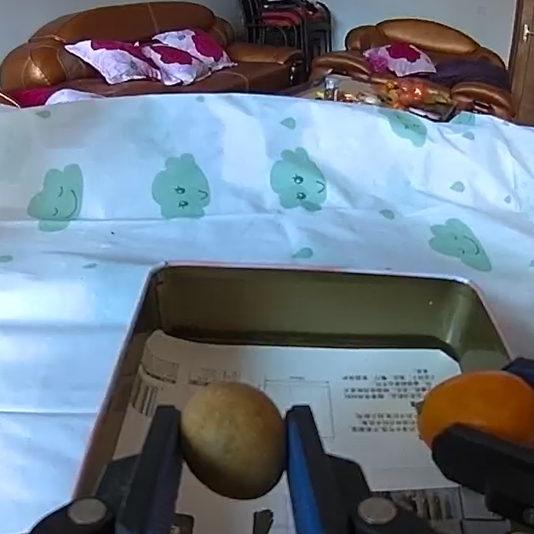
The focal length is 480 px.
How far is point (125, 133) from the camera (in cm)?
36.8
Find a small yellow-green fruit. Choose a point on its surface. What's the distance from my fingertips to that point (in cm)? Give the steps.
Where the fingertips would meet: at (231, 424), depth ~ 13.1 cm
Small yellow-green fruit: at (231, 439), depth ~ 10.4 cm
Forward = object depth - fingertip depth = 10.4 - 13.1 = -2.7 cm
Right of the fingertips ~ 0.0 cm
Down from the fingertips ~ -0.3 cm
Distance = sqrt(forward**2 + right**2 + down**2) = sqrt((-2.7)**2 + 0.0**2 + (-0.3)**2) = 2.7 cm
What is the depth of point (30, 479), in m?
0.166
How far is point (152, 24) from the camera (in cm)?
276.9
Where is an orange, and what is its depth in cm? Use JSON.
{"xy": [479, 405], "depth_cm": 12.2}
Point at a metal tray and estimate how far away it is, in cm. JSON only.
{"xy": [310, 287], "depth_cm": 21.6}
